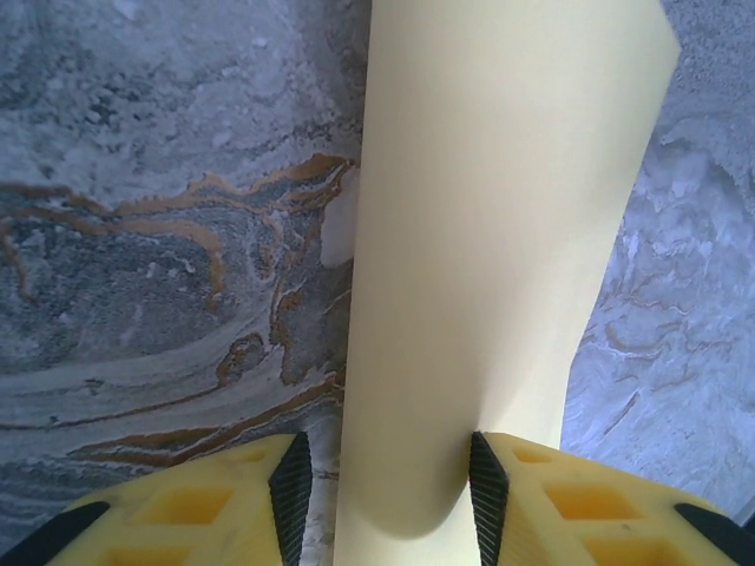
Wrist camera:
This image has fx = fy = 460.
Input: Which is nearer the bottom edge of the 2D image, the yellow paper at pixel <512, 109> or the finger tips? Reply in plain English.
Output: The finger tips are closer to the bottom edge than the yellow paper at pixel <512, 109>.
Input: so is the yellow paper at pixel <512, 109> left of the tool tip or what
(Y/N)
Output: N.
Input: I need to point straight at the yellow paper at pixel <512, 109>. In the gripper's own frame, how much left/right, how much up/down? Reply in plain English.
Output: Aligning the claw with the yellow paper at pixel <512, 109> in the tool frame takes 25 millimetres right and 63 millimetres up.
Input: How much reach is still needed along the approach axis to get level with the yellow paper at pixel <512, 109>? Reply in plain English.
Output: The yellow paper at pixel <512, 109> lies ahead of the gripper tips, along the gripper axis, by 35 millimetres.
